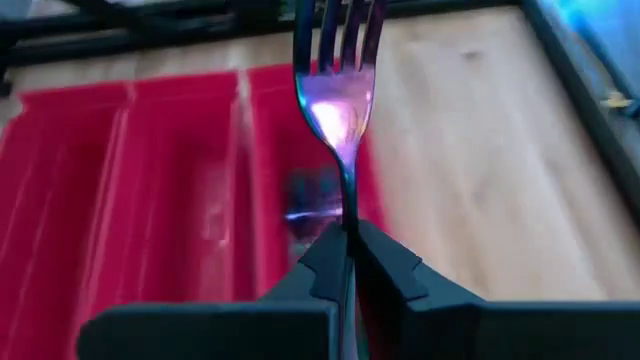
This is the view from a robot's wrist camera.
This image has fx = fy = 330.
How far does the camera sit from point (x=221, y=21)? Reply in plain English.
Close to 42.6 centimetres.
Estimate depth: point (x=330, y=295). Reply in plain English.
The camera is 6.0 centimetres from point (x=330, y=295).
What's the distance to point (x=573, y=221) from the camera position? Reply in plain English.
Roughly 31.5 centimetres from the viewpoint.
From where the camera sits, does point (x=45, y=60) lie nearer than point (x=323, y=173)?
Nope
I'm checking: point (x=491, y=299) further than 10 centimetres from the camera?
Yep
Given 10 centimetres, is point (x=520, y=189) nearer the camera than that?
Nope
